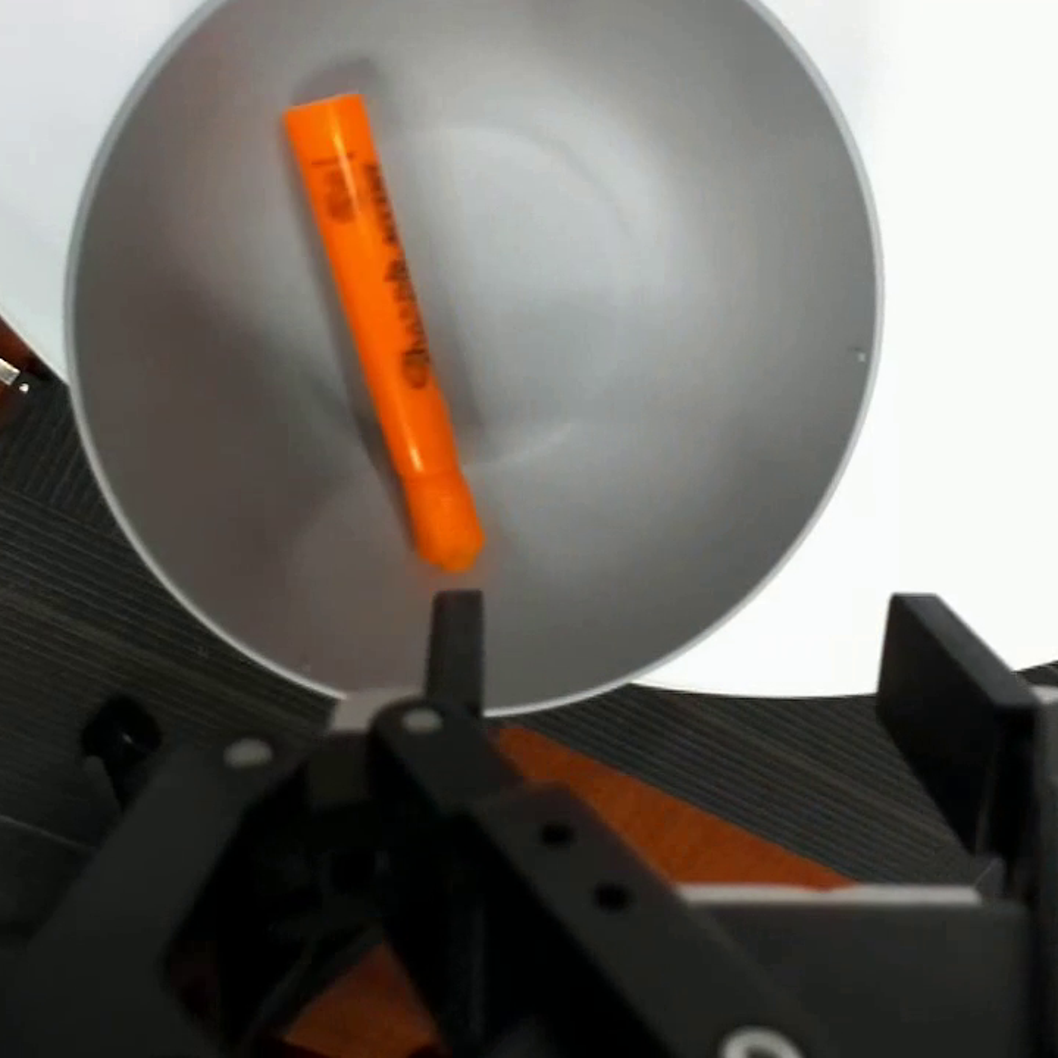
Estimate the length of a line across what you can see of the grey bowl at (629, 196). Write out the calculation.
True span ~ 16.5 cm
Edges: (74, 355), (872, 355)
Span in pixels = 872 - 74 = 798 px
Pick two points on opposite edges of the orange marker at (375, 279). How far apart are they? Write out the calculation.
True span ~ 11.9 cm
Edges: (320, 101), (466, 568)
Span in pixels = sqrt((466 - 320)**2 + (568 - 101)**2) = 489 px
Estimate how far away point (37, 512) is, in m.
1.050
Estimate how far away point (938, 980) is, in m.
0.086
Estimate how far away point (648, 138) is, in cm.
26.2
